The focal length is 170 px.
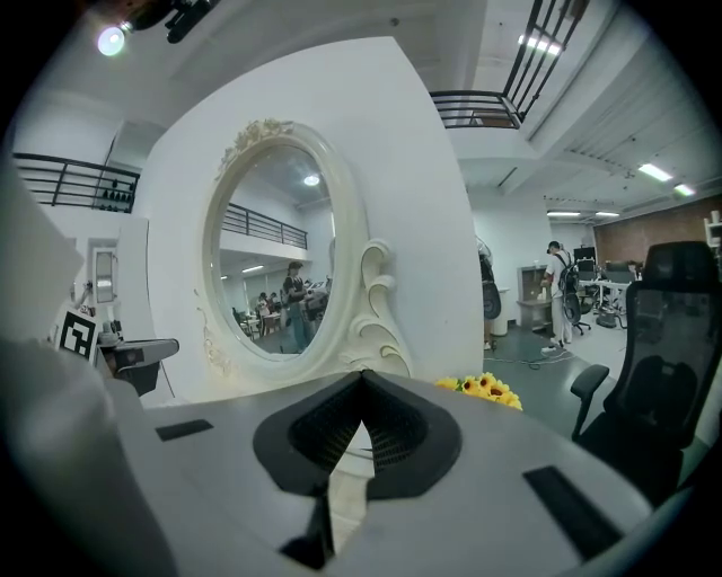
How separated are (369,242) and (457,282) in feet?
0.58

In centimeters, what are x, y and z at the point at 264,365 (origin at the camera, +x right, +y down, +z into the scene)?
(-24.5, 19.5, 37.1)

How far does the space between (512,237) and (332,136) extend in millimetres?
3460

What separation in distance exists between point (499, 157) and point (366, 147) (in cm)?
216.0

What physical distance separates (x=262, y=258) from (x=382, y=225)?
314 millimetres

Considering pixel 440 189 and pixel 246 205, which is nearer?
pixel 440 189

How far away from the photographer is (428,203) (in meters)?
0.29

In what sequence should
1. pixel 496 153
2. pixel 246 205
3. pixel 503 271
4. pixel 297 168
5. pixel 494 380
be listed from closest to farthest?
1. pixel 494 380
2. pixel 297 168
3. pixel 246 205
4. pixel 496 153
5. pixel 503 271

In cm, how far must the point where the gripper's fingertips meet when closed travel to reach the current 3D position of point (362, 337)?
19.5

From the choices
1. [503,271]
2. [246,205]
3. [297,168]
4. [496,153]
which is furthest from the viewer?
[503,271]

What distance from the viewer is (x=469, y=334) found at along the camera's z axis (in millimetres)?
291

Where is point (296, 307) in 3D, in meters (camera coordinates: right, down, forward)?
(-0.151, 0.043, 0.371)

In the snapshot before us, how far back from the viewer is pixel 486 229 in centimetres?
252.0

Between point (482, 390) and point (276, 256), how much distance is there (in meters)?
0.49

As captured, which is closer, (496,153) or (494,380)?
(494,380)

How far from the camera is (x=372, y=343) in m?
0.30

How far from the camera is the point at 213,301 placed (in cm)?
42.5

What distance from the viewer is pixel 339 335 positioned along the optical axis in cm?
30.0

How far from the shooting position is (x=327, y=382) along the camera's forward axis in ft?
0.29

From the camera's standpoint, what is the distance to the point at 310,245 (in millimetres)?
351

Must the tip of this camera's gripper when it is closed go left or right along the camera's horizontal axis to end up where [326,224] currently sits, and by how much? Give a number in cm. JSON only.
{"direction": "left", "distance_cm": 6.7}

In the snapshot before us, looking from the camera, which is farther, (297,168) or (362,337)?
(297,168)

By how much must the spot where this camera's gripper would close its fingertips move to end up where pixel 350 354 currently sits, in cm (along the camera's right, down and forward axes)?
(-1.7, 7.2, 20.1)

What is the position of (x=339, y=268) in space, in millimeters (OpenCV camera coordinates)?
(-41, -33, 294)

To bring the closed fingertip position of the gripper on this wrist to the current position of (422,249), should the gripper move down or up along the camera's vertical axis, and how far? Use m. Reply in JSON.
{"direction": "up", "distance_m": 0.123}

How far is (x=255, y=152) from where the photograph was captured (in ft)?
1.16

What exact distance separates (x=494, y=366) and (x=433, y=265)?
7.583 ft
